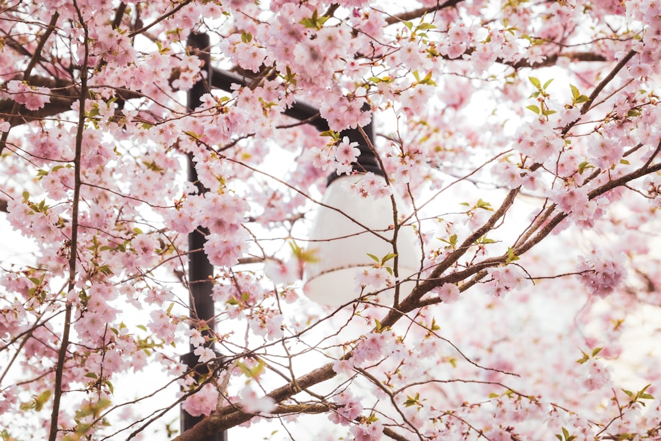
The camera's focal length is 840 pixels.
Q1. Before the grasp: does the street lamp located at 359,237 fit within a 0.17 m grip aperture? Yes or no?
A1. no

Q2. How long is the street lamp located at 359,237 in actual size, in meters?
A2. 0.60 m

